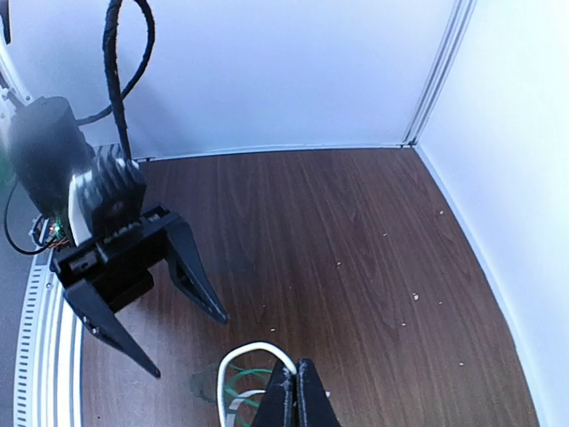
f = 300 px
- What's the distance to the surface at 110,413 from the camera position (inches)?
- 11.5 inches
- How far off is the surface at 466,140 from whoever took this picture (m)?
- 0.557 meters
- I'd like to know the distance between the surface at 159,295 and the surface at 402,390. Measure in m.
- 0.380 meters
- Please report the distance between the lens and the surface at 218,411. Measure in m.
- 0.322 meters
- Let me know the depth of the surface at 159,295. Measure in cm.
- 41.0 centimeters
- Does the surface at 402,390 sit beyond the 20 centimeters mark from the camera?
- yes
